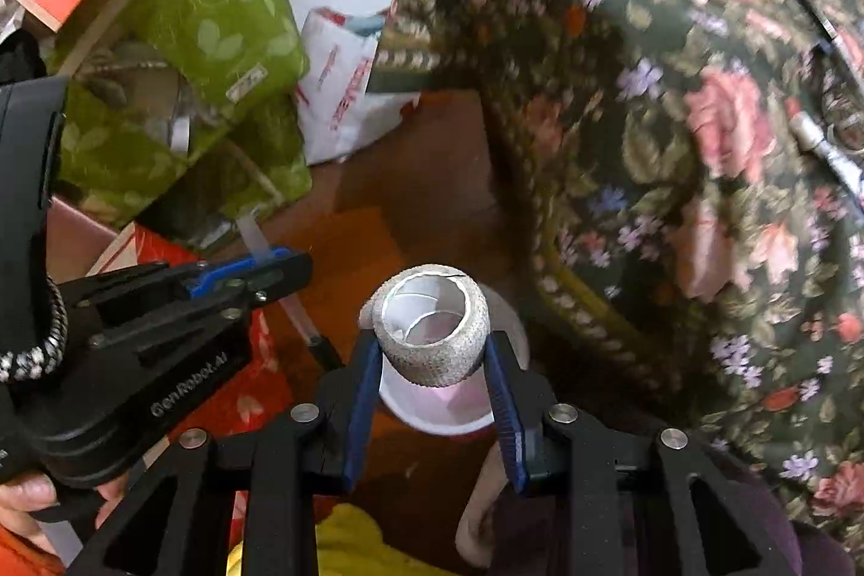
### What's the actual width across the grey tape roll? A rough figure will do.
That'd be about 4cm.

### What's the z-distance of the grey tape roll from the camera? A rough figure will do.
Roughly 13cm from the viewpoint.

